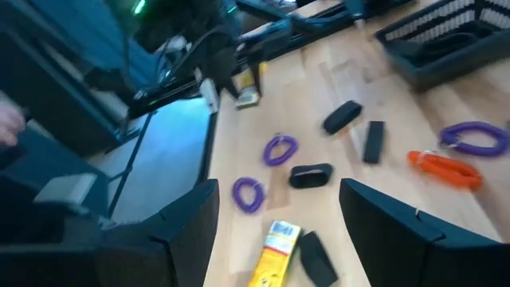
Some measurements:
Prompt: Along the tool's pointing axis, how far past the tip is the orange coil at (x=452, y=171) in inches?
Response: around 5.4 in

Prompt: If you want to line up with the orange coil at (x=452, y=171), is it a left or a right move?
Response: right

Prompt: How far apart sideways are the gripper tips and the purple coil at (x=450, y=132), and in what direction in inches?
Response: 7.8 in to the right

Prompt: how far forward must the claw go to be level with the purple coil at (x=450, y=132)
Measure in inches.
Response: around 6.8 in

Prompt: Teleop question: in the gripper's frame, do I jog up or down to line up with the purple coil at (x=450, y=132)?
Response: down

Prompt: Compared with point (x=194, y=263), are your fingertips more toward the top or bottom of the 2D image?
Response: top

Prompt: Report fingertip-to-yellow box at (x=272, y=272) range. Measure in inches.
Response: around 7.5 in

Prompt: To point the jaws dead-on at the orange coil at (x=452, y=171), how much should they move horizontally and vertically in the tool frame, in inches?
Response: 7.2 in to the right and 2.4 in down

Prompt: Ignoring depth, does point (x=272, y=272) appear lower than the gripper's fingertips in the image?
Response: yes

